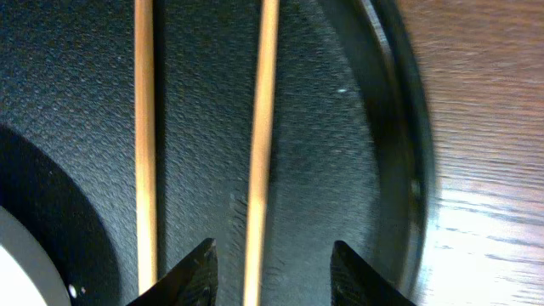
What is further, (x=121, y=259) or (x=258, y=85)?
(x=121, y=259)

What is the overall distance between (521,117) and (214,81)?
128 mm

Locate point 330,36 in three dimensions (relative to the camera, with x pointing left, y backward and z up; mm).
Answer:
(-23, -105, 44)

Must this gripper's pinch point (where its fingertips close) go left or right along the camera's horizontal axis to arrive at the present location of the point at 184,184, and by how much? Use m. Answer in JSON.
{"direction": "left", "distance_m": 0.039}

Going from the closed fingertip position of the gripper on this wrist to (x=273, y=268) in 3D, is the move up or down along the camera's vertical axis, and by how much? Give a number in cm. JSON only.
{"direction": "down", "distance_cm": 2.2}

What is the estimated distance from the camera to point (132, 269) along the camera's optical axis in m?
0.139

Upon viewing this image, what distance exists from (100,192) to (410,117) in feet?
0.449

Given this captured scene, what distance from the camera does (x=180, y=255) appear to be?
13.5cm

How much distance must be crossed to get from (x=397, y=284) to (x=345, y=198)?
1.72 inches

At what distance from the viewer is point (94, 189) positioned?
127 mm

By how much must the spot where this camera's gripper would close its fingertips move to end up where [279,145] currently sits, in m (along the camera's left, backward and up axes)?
(-0.004, -0.023, 0.037)

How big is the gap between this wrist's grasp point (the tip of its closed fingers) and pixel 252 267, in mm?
45

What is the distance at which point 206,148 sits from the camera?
12.0 centimetres

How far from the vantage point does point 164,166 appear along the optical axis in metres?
0.123

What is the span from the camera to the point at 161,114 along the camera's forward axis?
0.383 feet

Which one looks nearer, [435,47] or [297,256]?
[435,47]

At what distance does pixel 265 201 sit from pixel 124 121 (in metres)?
0.071

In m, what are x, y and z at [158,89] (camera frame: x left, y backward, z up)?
(0.046, -0.114, 0.026)

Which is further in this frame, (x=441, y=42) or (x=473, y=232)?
(x=473, y=232)

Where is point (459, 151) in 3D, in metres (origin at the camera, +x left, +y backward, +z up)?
(-0.082, -0.118, 0.000)

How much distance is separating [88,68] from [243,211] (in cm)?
8.9

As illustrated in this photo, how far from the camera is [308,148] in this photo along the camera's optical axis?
0.118 meters

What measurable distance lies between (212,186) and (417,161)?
8.6 cm

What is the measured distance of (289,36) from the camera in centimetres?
10.6

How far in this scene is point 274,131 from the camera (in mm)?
116
